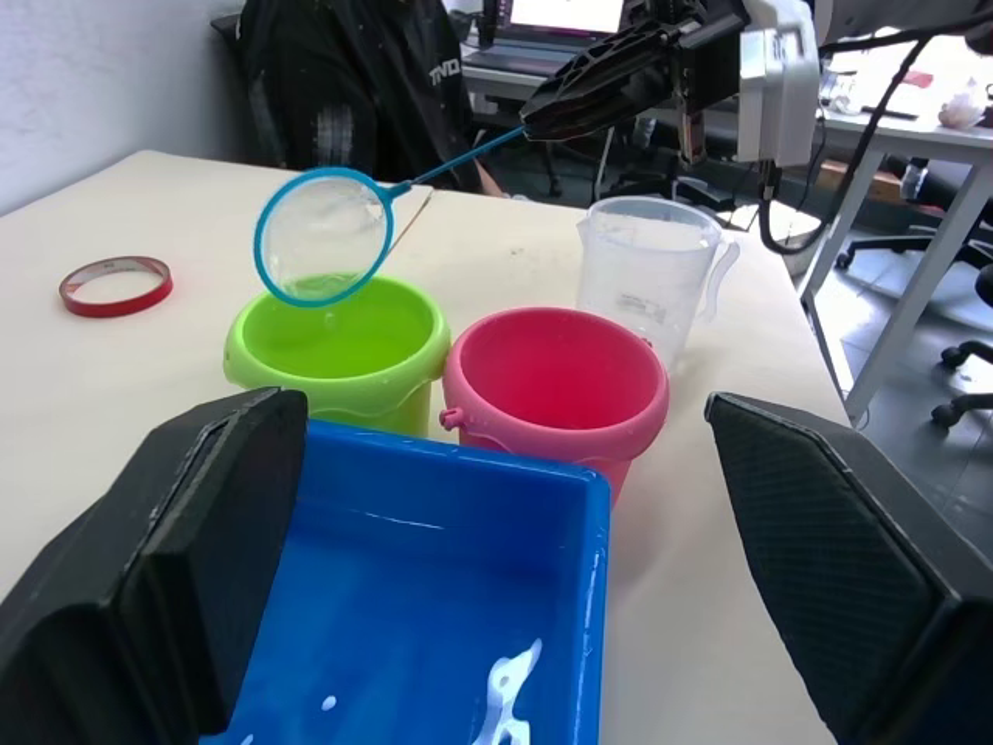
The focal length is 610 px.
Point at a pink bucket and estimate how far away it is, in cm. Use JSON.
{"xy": [556, 384], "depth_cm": 36.1}
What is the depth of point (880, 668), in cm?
6.1
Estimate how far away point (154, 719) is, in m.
0.061
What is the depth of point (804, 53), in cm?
23.9
